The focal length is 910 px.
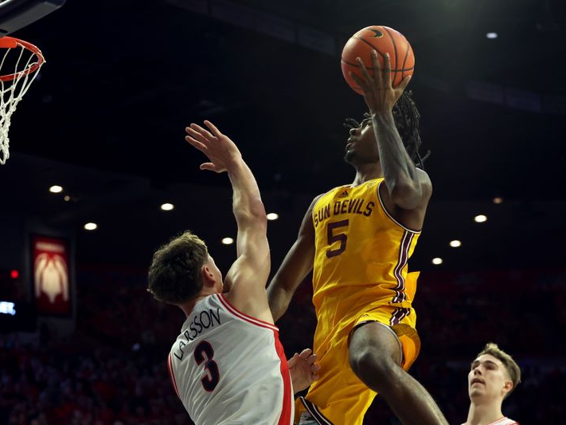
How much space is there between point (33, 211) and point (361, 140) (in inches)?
553

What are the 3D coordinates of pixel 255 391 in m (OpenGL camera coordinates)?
(-0.11, -0.68, -3.45)

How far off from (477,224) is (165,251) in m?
16.4

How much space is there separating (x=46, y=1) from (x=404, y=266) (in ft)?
6.45

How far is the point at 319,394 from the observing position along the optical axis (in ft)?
13.5

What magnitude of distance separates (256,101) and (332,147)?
2.67 m

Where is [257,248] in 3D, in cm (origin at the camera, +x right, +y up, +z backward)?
(-10, -15, -369)

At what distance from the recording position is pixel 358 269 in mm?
4132

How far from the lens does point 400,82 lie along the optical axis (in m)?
4.21

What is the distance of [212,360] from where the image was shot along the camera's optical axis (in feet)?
11.5

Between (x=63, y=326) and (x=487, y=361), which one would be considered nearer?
(x=487, y=361)

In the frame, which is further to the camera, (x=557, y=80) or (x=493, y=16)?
(x=557, y=80)

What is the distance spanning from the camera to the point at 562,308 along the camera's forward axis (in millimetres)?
21650

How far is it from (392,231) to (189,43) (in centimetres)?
835

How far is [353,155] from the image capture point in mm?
4484

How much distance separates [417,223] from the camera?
4.16m

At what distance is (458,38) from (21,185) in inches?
310

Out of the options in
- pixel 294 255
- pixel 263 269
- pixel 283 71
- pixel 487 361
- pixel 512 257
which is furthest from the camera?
pixel 512 257

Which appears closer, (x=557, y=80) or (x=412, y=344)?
(x=412, y=344)

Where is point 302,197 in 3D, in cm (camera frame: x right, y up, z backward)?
(37, 29, -1773)

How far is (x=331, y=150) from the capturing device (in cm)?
1624

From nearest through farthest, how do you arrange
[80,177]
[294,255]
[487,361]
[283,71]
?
1. [294,255]
2. [487,361]
3. [283,71]
4. [80,177]

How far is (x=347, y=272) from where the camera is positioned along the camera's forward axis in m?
4.15
